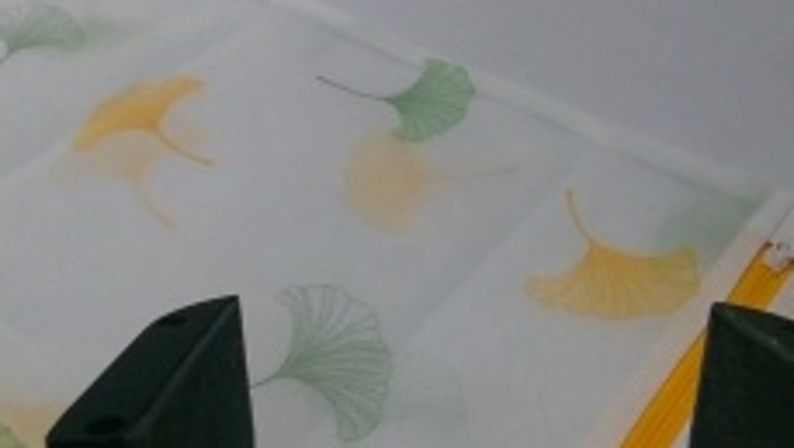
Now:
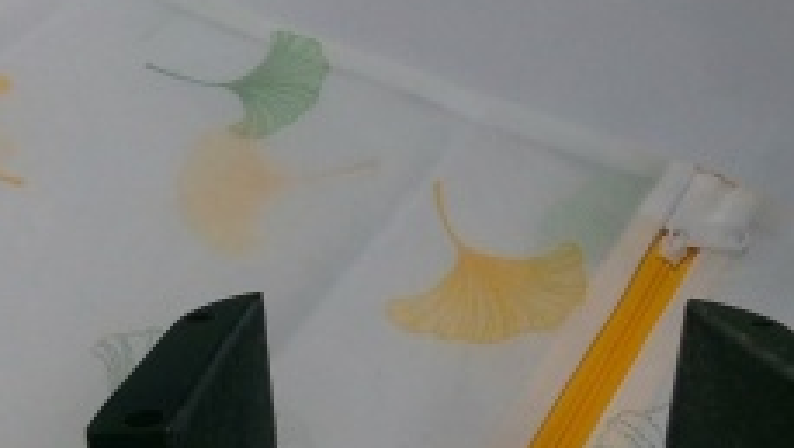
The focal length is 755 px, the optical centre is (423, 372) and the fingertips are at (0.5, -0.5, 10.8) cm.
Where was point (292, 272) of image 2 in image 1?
[442, 251]
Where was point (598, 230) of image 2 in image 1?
[709, 239]
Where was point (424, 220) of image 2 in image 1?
[558, 218]
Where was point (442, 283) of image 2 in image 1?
[574, 269]
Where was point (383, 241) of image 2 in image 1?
[521, 233]
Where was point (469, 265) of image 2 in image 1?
[598, 257]
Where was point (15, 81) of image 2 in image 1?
[207, 83]
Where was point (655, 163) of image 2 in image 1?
[761, 189]
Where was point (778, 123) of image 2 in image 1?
out of view
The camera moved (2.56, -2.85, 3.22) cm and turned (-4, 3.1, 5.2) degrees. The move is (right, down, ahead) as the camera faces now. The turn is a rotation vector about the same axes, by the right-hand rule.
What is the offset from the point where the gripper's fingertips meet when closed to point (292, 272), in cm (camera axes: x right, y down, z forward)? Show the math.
In image 1: (442, 251)
Lens distortion: small
Without the rotation = (442, 251) rotated by (4, -3.1, -5.2) degrees = (388, 197)
Shift in x = 388 - 292 = 96 px
Pixels from centre = 388 - 423 = -35 px
Depth = (focal length · move right - pixels from centre · move ahead) / shift = (755 · 2.56 - (-35) · 3.22) / 96 = (1932.8 - (-112.7)) / 96 = 2045.5 / 96 = 21.3 cm
Right of the camera = (x - centre x) · depth / focal length = (292 - 423) · 21.3 / 755 = -3.7 cm
Down from the camera = (y - centre y) · depth / focal length = (272 - 372) · 21.3 / 755 = -2.8 cm
Offset = (right, down, depth) - fingertips = (-3.7, -2.8, 21.3) - (0.5, -0.5, 10.8) = (-4.2, -2.3, 10.5) cm
Between the fingers? no
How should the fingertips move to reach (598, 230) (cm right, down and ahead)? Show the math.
In image 1: (709, 239)
Lens distortion: small
Without the rotation = (709, 239) rotated by (4, -3.1, -5.2) degrees = (652, 163)
Shift in y = 163 - 230 = -67 px
Pixels from centre = 163 - 372 = -209 px
Depth = (focal length · move down - pixels from centre · move ahead) / shift = (755 · (-2.85) - (-209) · 3.22) / (-67) = (-2151.75 - (-672.98)) / (-67) = -1478.77 / (-67) = 22.1 cm
Right of the camera = (x - centre x) · depth / focal length = (598 - 423) · 22.1 / 755 = 5.1 cm
Down from the camera = (y - centre y) · depth / focal length = (230 - 372) · 22.1 / 755 = -4.2 cm
Offset = (right, down, depth) - fingertips = (5.1, -4.2, 22.1) - (0.5, -0.5, 10.8) = (4.6, -3.7, 11.3) cm
Between the fingers? no
